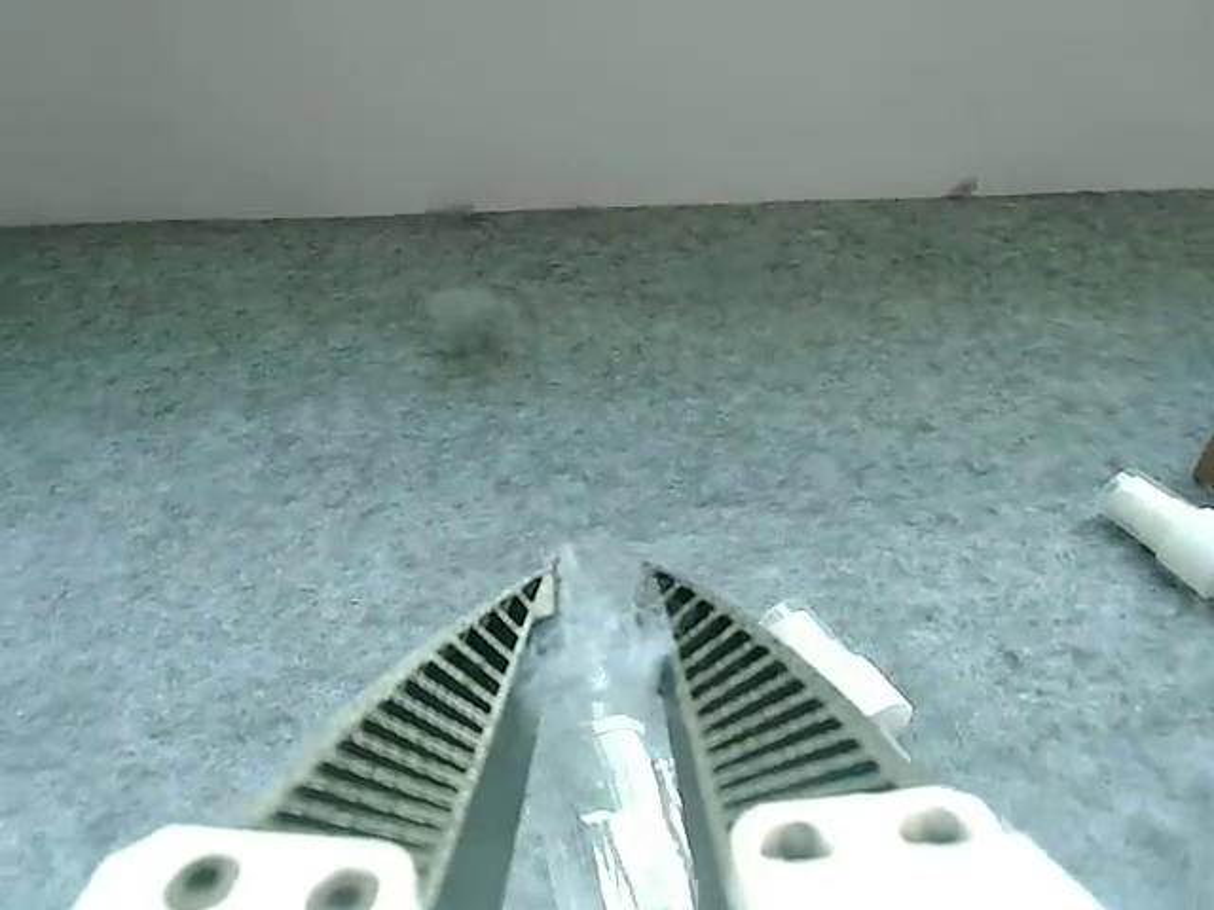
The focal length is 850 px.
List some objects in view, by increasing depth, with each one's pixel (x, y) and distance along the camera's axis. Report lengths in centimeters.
1. white plastic tube: [858, 679]; 21.4 cm
2. white plastic tube: [1180, 533]; 25.4 cm

